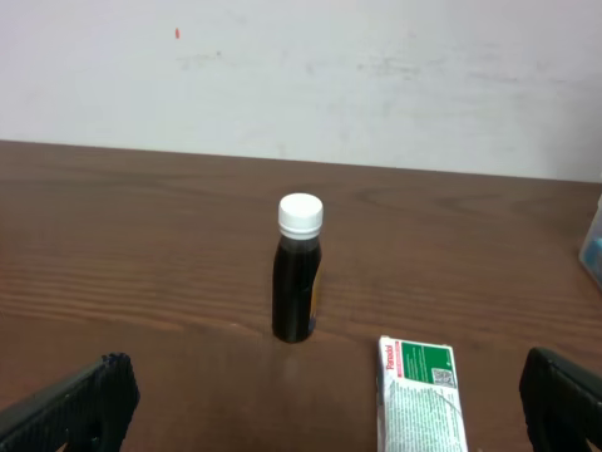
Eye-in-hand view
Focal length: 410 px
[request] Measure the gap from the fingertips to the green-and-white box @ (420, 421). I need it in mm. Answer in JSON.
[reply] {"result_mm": 168}
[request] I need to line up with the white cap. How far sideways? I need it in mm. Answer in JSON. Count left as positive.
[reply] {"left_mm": 12}
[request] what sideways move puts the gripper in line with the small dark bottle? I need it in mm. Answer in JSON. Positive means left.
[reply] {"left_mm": 14}
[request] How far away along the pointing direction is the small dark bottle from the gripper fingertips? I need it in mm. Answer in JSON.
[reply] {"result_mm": 171}
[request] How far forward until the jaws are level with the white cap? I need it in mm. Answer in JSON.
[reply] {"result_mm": 179}
